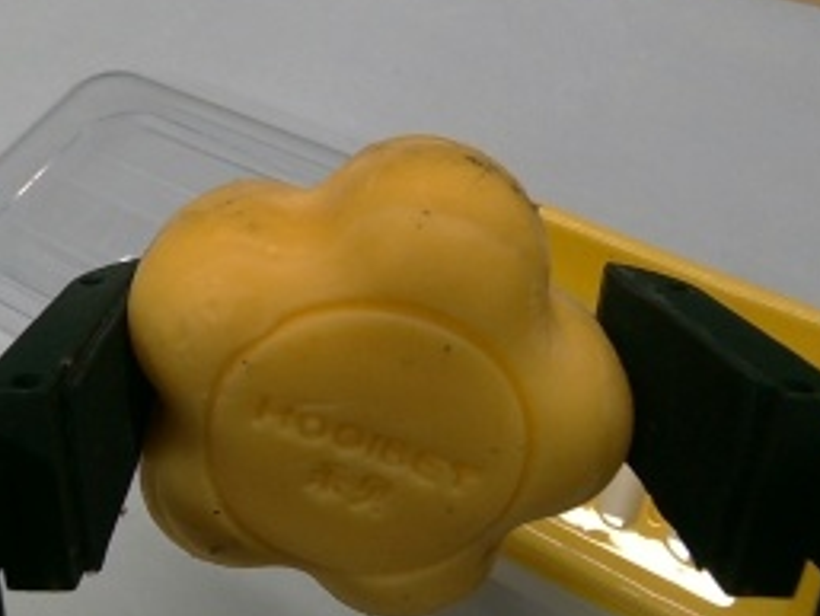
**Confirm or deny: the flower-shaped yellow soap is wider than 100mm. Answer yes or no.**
no

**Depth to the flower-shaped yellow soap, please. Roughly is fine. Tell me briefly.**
Looks like 73mm.

